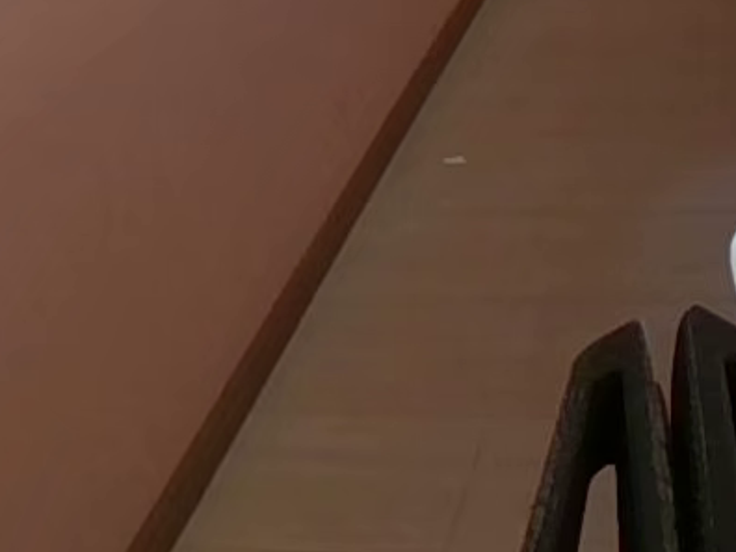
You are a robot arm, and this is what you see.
Checking pixel (x=60, y=73) against pixel (x=430, y=199), the one with less depth is pixel (x=60, y=73).
Of pixel (x=565, y=300) and pixel (x=140, y=64), the one in front from the camera's view is pixel (x=140, y=64).
In this image, the depth of pixel (x=439, y=508) is roughly 1134 mm.
The distance between the lens and pixel (x=439, y=528) is 1110 mm.
